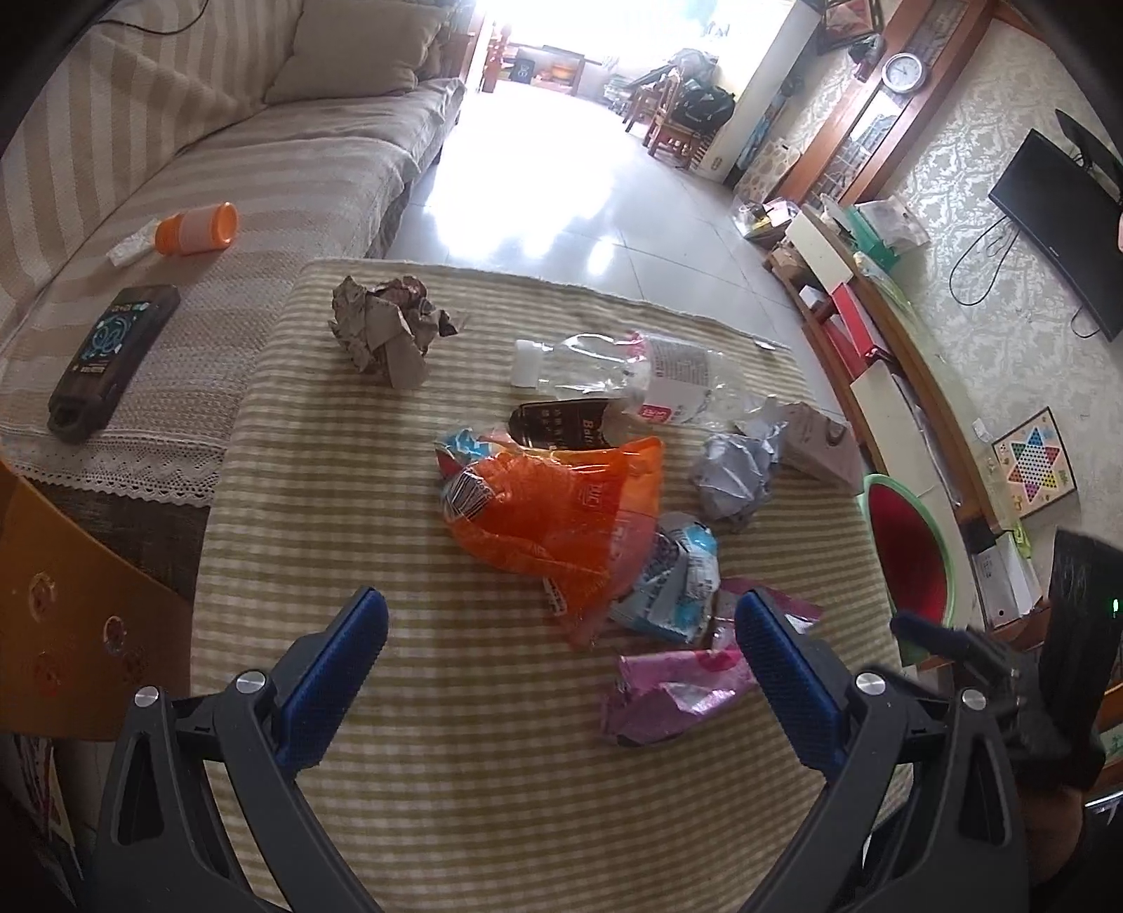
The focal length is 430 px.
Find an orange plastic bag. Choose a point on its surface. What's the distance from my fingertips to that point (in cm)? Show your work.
Where the fingertips would meet: pixel (561, 586), depth ≈ 13.1 cm
Orange plastic bag: pixel (570, 518), depth ≈ 21.2 cm
Ahead = object depth − fingertip depth = 21.2 − 13.1 = 8.1 cm
Right of the fingertips ≈ 0.4 cm
Down from the fingertips ≈ -1.3 cm
Total distance = √(ahead² + right² + down²) = √(8.1² + 0.4² + (-1.3)²) = 8.2 cm
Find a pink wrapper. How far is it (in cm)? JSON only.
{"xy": [660, 695], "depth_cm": 17.8}
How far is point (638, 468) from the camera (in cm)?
22.1
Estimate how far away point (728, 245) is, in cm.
176.4
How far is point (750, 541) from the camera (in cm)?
30.0
